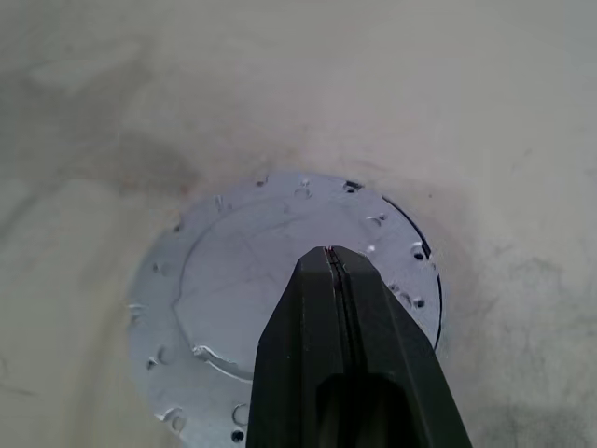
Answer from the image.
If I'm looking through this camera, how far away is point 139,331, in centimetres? 11.6
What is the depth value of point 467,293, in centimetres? 11.9
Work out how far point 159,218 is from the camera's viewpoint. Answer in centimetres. 15.6
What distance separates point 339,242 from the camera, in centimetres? 11.9
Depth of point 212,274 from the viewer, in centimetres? 11.7
